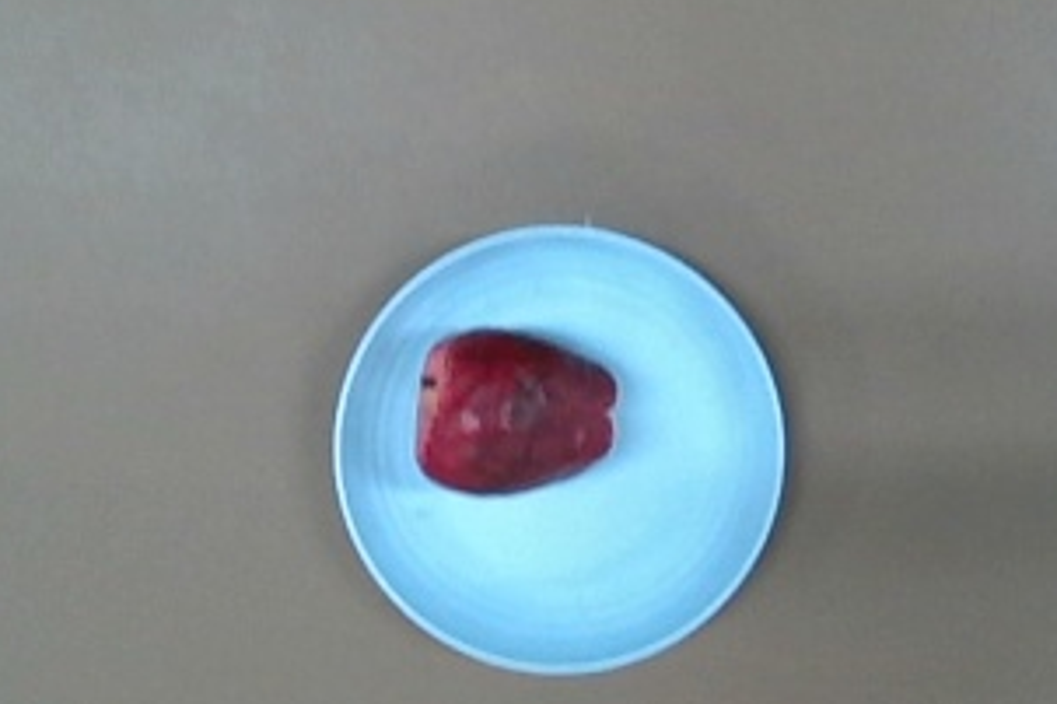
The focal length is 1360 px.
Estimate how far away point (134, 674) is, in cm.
63.0
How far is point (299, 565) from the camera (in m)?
0.63
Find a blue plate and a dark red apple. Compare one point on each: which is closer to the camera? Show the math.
Blue plate: at (596, 569), depth ≈ 61.7 cm
Dark red apple: at (512, 411), depth ≈ 55.8 cm
Depths: 55.8 < 61.7
Closer: dark red apple
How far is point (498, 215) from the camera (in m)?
0.61
